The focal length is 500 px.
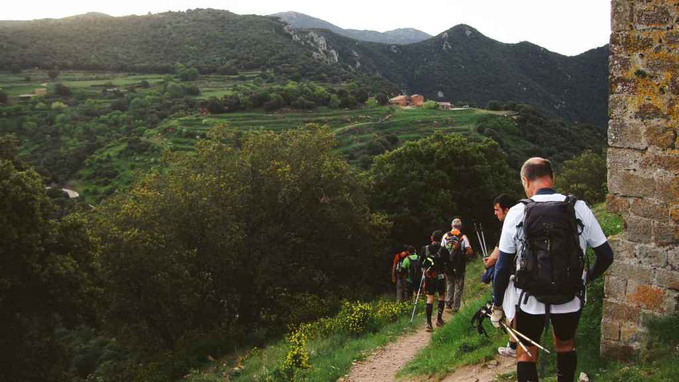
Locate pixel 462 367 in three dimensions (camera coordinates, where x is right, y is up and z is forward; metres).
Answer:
(1.71, -2.46, 6.92)

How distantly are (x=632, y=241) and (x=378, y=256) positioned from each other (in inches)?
785

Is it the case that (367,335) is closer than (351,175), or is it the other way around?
(367,335)

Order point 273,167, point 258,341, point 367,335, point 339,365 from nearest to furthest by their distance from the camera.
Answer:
point 339,365 < point 367,335 < point 258,341 < point 273,167

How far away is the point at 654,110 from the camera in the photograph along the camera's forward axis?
5000 millimetres

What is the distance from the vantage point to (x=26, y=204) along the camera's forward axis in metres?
15.1

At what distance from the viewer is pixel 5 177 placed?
49.6 feet

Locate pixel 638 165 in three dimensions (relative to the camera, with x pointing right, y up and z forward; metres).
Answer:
(3.06, 0.26, 5.11)

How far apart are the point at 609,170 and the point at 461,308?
6194 millimetres

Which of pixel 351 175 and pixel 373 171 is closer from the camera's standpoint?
pixel 351 175

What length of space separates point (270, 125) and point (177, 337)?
1949 inches

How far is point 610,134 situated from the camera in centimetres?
527

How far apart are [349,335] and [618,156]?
23.2 feet

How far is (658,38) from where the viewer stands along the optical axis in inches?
194

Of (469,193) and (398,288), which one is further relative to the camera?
(469,193)

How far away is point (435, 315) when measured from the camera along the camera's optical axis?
35.5ft

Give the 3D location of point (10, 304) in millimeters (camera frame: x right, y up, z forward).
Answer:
(-10286, -3560, 15594)

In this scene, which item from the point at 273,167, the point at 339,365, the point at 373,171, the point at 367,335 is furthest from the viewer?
the point at 373,171

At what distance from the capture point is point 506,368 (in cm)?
625

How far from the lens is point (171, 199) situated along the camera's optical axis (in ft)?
59.7

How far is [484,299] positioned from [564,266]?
19.0ft

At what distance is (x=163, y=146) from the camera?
2175 inches

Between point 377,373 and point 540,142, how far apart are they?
207ft
